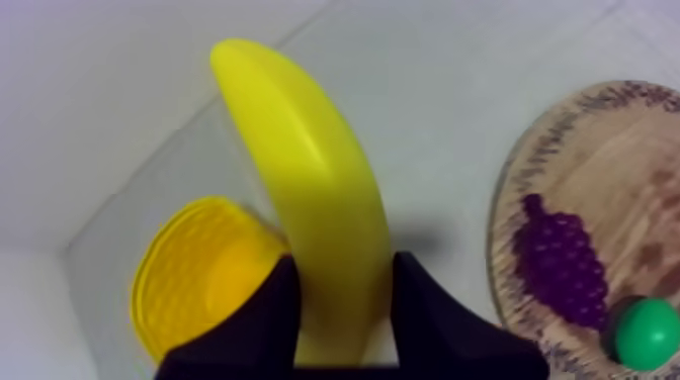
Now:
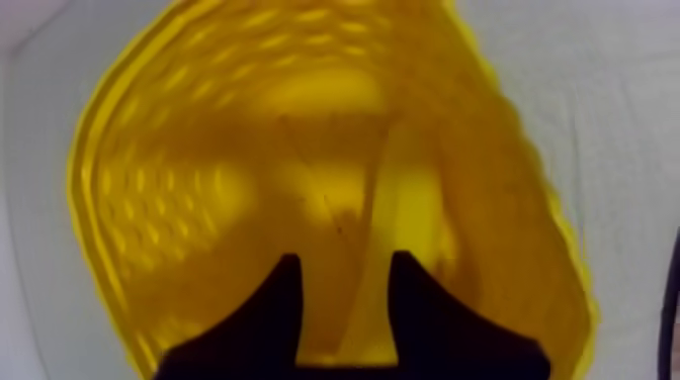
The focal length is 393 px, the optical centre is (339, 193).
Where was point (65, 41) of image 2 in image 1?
[101, 239]
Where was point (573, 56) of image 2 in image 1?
[379, 176]
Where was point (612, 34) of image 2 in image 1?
[405, 148]
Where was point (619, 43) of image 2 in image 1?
[411, 152]
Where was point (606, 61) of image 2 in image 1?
[403, 169]
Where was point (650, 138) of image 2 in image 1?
[447, 207]
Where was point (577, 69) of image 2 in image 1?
[383, 184]
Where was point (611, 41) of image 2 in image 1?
[404, 153]
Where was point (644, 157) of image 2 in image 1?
[445, 221]
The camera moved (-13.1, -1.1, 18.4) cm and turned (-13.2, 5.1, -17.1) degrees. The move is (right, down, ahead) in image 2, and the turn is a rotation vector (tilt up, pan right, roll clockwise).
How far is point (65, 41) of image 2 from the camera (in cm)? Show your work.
Match in image 1: (101, 239)
Lens distortion: too large to triangulate
Depth: about 29.9 cm
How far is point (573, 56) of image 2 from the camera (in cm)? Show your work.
Match in image 1: (379, 176)
Lens distortion: too large to triangulate
Depth: about 21.3 cm
